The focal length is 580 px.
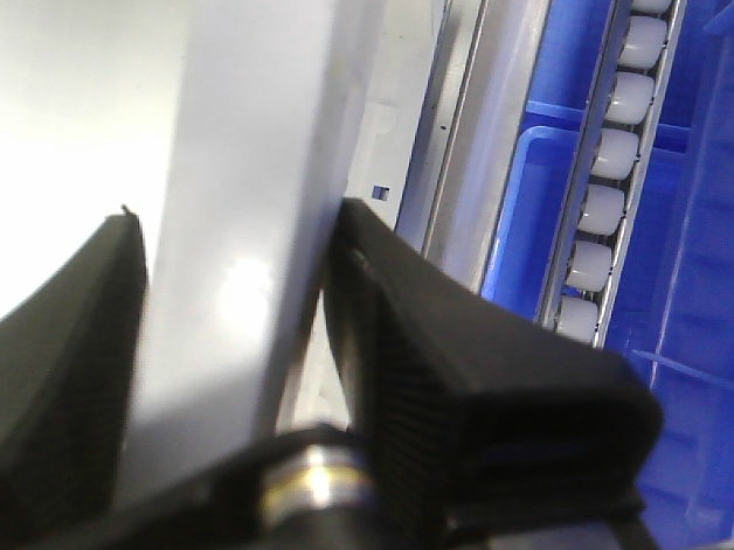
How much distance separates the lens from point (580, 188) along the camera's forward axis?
32.2cm

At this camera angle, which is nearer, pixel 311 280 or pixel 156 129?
pixel 311 280

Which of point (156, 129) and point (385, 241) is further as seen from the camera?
point (156, 129)

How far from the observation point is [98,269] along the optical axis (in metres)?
0.09

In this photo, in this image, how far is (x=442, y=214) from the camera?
28.8 cm

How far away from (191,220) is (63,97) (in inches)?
9.57

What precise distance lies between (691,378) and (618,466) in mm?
254

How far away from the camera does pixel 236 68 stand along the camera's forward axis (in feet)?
0.28

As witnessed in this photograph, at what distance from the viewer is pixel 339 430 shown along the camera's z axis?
0.224 ft

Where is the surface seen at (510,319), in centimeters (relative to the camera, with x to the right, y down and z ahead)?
(1.9, 0.6, 7.8)

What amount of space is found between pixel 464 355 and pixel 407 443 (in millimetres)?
17

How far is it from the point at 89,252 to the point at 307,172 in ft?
0.14

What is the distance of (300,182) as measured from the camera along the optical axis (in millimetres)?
88

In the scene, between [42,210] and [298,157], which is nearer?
[298,157]

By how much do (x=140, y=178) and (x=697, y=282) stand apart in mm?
279

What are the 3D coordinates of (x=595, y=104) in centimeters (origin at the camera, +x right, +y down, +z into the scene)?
(12.9, -9.7, 32.6)

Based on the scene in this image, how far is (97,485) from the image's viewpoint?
0.09 meters

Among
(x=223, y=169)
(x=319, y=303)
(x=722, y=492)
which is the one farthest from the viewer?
(x=722, y=492)

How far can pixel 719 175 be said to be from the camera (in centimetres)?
28.3

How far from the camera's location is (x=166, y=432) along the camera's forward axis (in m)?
0.09

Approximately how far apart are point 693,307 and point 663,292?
0.02m

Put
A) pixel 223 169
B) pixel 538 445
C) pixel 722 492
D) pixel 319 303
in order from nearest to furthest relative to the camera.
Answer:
pixel 538 445, pixel 223 169, pixel 319 303, pixel 722 492

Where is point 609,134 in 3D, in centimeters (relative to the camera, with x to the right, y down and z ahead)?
(13.8, -8.0, 32.9)
